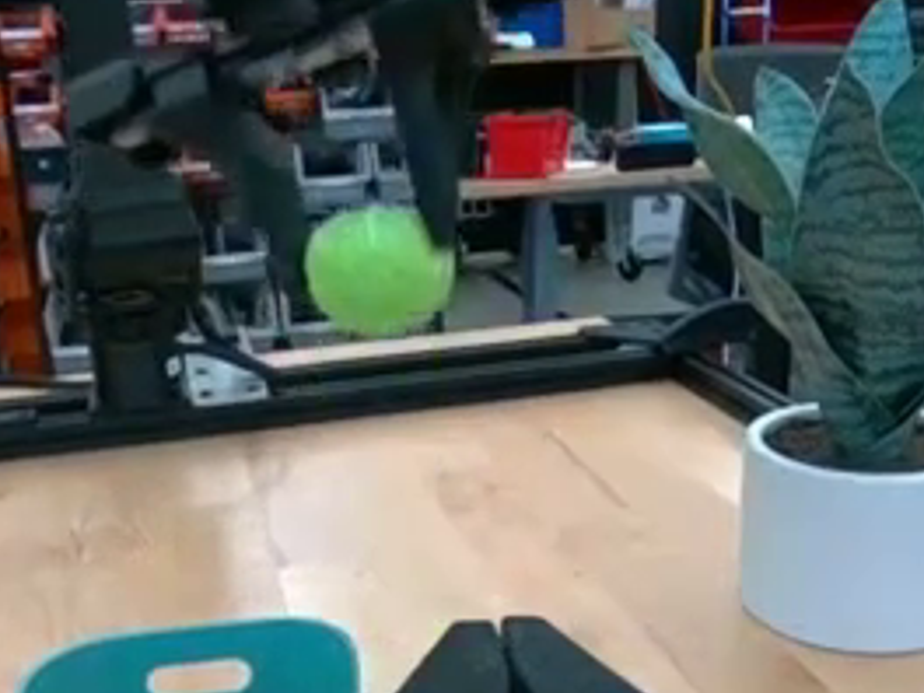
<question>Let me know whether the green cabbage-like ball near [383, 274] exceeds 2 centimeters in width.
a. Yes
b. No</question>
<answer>a</answer>
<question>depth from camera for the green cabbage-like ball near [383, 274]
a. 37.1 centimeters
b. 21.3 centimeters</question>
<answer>a</answer>
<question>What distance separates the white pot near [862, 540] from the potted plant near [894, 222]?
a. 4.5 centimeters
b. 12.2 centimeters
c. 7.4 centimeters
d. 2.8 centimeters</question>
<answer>b</answer>
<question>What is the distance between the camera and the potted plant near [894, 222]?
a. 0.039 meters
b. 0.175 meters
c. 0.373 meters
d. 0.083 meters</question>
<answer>c</answer>
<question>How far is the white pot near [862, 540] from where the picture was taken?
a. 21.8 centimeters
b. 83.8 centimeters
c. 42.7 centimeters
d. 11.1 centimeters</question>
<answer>c</answer>
